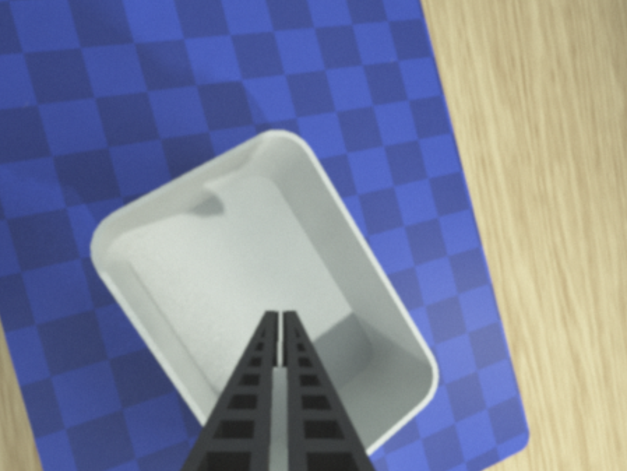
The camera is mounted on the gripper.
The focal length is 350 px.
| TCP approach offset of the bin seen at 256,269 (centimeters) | 8.2 |
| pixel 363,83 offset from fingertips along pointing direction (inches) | 6.2 |
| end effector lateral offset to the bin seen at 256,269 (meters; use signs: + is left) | 0.017 |
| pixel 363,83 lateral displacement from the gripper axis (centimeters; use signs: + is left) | -6.2 |
